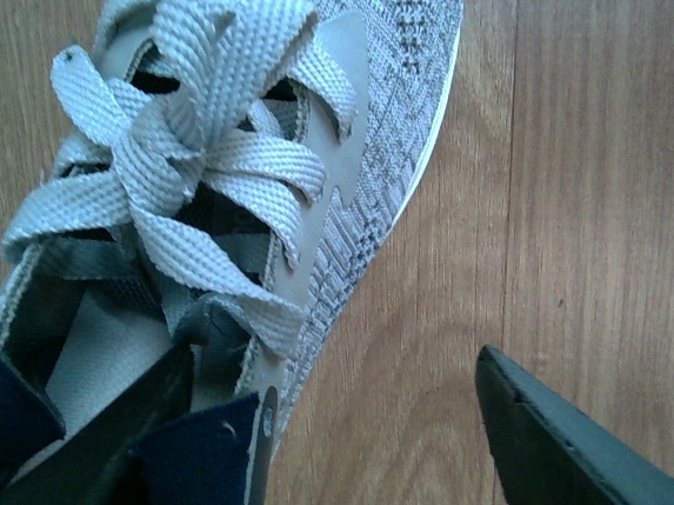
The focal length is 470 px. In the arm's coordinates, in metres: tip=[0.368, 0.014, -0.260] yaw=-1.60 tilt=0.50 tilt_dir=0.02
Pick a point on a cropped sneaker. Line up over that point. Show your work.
Cropped sneaker: at (149, 389)
Going straight down, the gripper lands at: (332, 346)
Gap right in the picture: about -0.033 m
Gap up in the picture: about -0.002 m
Picture right, in the arm's axes = (cos(yaw), sin(yaw)) = (cos(-1.60), sin(-1.60)) = (-0.029, -1.000)
Picture up, in the arm's axes = (-sin(yaw), cos(yaw)) = (1.000, -0.029)
Move = gap right * picture right + gap up * picture up = -0.033 * (-0.029, -1.000) + (-0.002) * (1.000, -0.029) = (-0.001, 0.033) m
Target = tip + move = (0.368, 0.014) + (-0.001, 0.033) = (0.367, 0.047) m
Distance to move = sqrt((-0.001)^2 + 0.033^2) = 0.033 m
Lined up before the move (within 0.02 m)? 0.033 >= 0.02, so no
